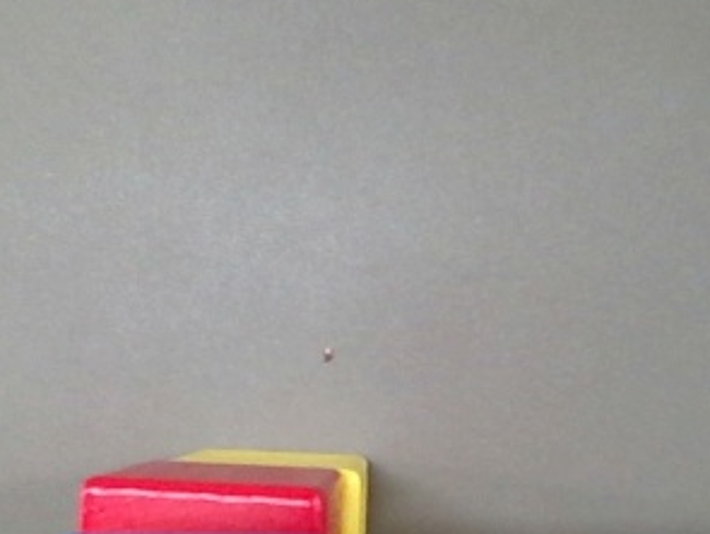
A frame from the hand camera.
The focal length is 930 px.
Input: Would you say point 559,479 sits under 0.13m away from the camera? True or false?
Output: False
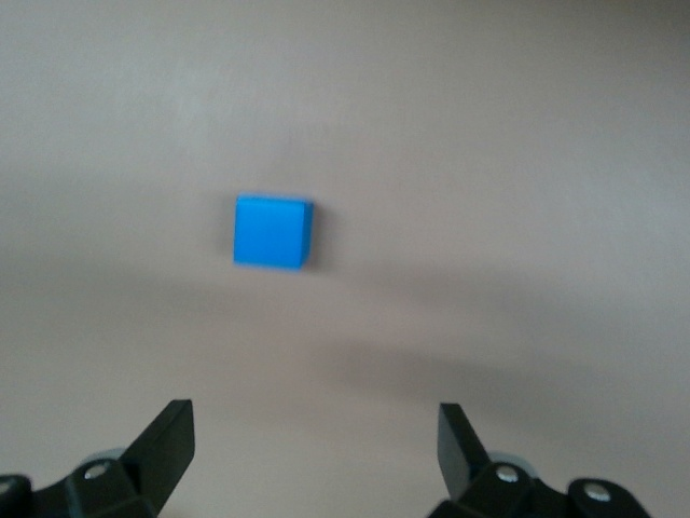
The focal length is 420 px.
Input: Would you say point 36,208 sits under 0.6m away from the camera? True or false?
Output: True
